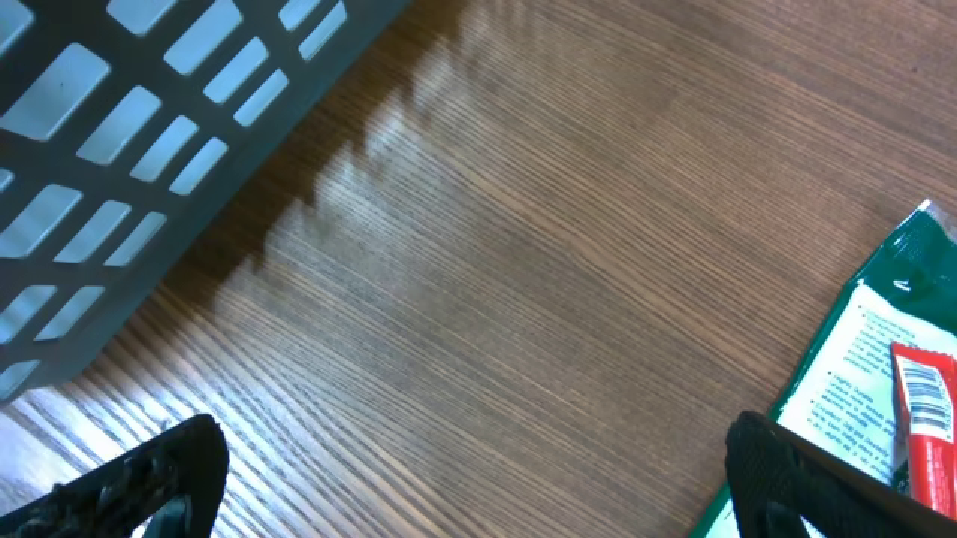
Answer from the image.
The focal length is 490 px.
Operator: what is distance of the red tissue packet to the camera
Robot: roughly 20.1 cm
Operator: Tell me the sideways offset of the red tissue packet relative to the end effector.
Robot: 18.5 cm to the right
